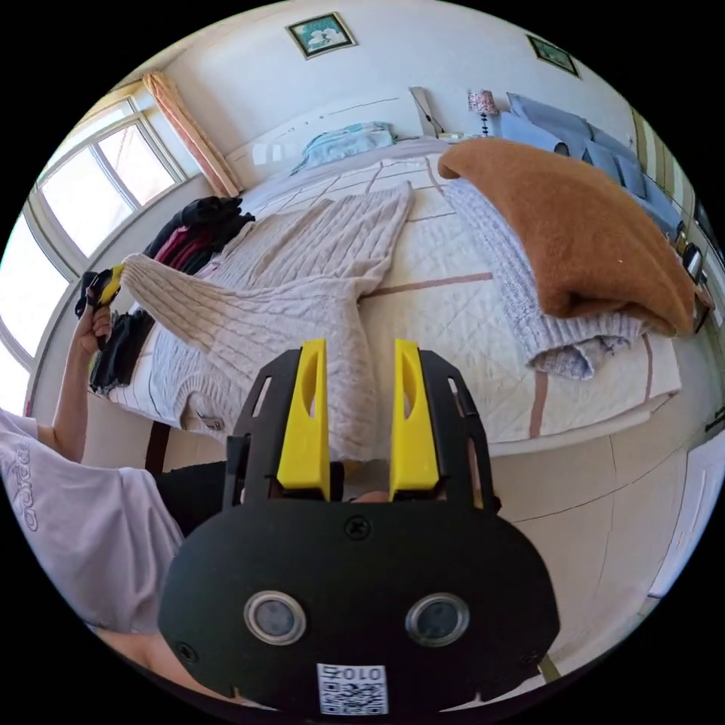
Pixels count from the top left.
The spot at pixel (529, 473) or the spot at pixel (209, 243), which one's closer?
(A) the spot at pixel (529, 473)
(B) the spot at pixel (209, 243)
B
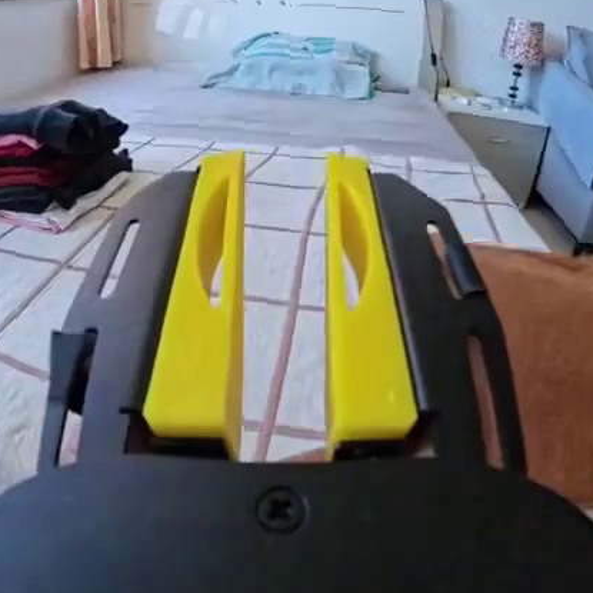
The spot at pixel (62, 77) or the spot at pixel (387, 295), which one's closer?
(A) the spot at pixel (387, 295)
(B) the spot at pixel (62, 77)
A
